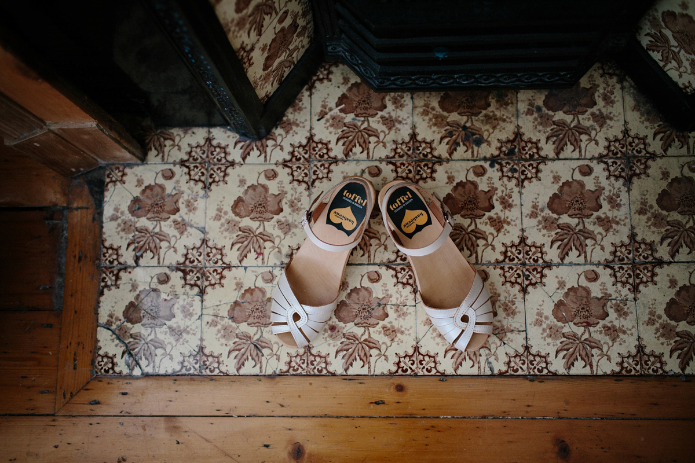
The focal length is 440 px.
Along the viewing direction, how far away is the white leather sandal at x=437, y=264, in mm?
It's 624 mm away.

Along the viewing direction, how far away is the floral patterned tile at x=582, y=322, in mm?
It's 633 mm away.

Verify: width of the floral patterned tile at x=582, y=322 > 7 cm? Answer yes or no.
Yes

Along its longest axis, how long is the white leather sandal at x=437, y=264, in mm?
Estimated 257 mm.

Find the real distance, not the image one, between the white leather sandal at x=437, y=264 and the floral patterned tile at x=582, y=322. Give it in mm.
Looks like 226 mm.

